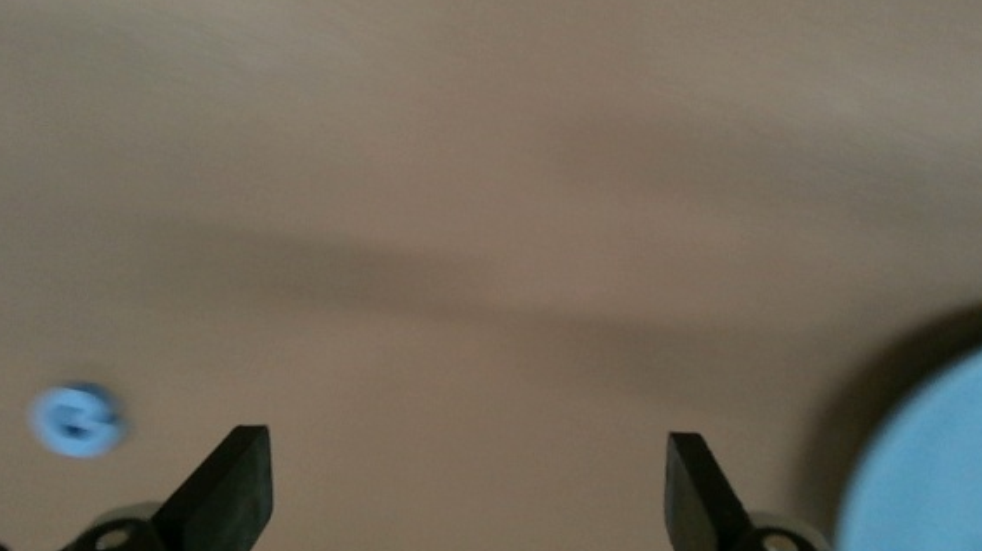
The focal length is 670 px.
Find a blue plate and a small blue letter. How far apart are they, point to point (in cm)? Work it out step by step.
Blue plate: at (977, 454), depth ≈ 28.3 cm
Small blue letter: at (75, 418), depth ≈ 29.3 cm
Difference across the image ≈ 39.0 cm
Depth difference = 29.3 − 28.3 = 1.0 cm
Straight-line distance = √(difference across the image² + depth difference²) = √(39.0² + 1.0²) = 39.0 cm
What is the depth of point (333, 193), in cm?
27.7
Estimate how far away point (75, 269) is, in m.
0.29
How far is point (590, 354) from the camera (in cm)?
28.5
